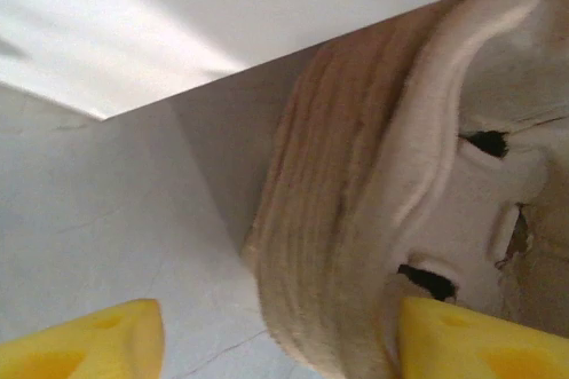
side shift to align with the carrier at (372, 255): 18 mm to the right
